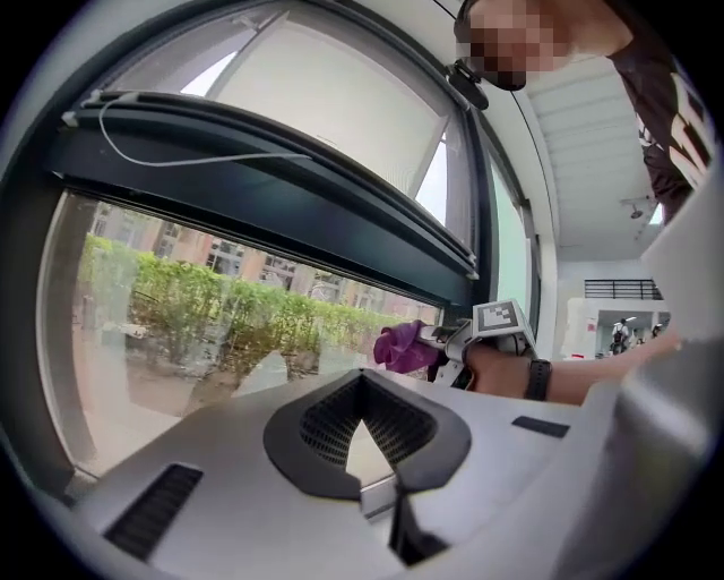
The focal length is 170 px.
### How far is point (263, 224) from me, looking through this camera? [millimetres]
151 mm

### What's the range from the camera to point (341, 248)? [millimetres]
198 mm

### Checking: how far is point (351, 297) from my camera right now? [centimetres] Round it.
30 cm

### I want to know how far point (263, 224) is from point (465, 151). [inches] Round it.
25 in

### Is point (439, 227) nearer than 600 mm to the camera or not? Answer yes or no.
Yes

